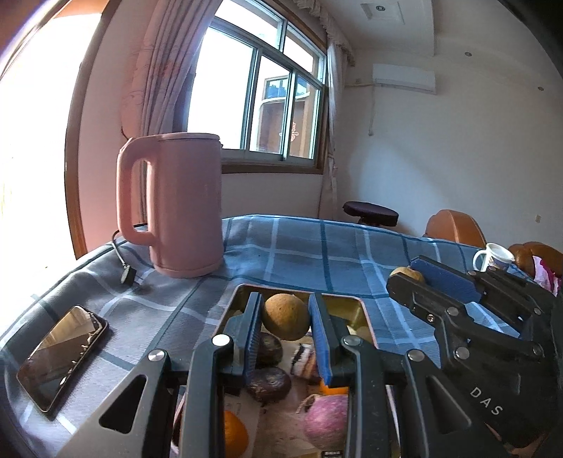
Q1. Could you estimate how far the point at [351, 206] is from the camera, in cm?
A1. 212.2 cm.

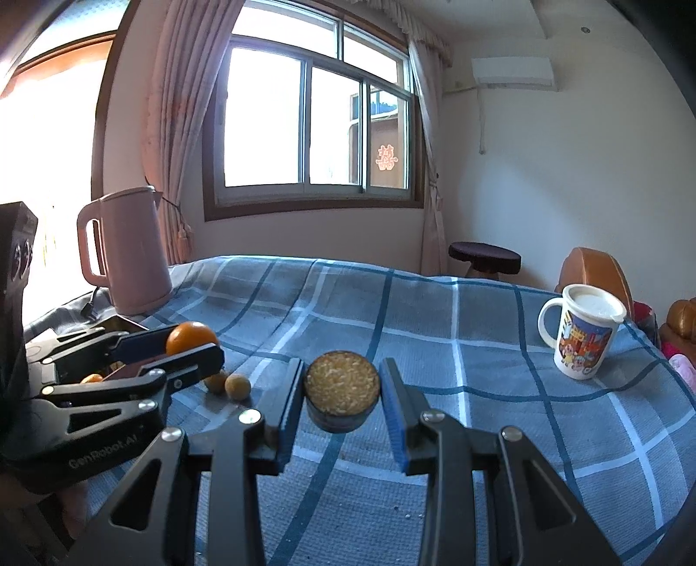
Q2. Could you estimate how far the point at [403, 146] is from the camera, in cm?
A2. 201.1 cm.

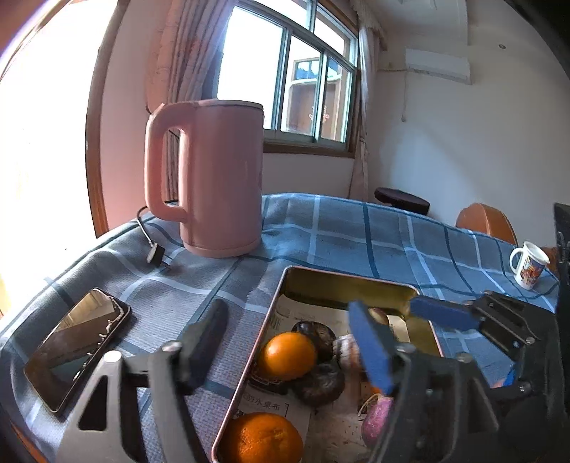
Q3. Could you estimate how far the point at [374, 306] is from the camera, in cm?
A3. 22.9 cm.

